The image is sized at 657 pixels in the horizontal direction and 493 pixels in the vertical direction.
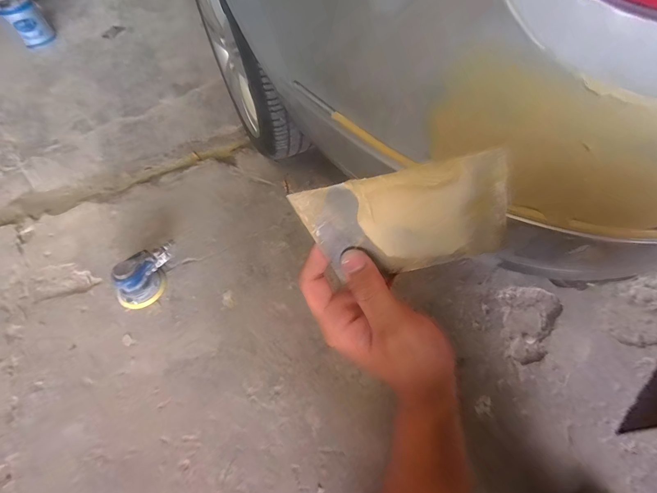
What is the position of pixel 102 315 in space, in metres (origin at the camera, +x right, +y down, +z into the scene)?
(-0.581, 0.176, 0.810)

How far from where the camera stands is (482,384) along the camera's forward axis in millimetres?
694

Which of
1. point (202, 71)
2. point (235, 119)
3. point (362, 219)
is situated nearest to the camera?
point (362, 219)

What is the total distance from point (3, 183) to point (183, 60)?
846 millimetres

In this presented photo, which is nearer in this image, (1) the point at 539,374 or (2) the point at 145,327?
(1) the point at 539,374

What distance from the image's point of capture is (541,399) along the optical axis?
2.244ft

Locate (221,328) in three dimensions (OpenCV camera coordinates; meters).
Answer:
(-0.265, 0.203, 0.779)

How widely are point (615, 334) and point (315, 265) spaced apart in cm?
89.7

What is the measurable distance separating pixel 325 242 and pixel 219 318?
0.657m

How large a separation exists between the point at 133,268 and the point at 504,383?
0.900 meters

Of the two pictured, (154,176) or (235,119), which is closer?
(154,176)

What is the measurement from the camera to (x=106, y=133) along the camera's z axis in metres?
1.178

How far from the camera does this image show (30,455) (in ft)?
2.177

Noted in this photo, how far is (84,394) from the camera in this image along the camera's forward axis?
717 millimetres

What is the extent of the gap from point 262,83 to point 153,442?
79.9cm

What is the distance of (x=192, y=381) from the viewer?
719mm

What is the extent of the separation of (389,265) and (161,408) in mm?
706

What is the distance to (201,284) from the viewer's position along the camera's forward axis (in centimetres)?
83.9

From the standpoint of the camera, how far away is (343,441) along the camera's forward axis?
64.4cm

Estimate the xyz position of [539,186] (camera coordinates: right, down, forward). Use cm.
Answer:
(21.4, -6.0, 32.0)

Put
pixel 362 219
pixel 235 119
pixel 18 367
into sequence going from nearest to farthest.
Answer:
pixel 362 219
pixel 18 367
pixel 235 119

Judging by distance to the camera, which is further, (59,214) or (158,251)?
(59,214)

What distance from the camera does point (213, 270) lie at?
861 millimetres
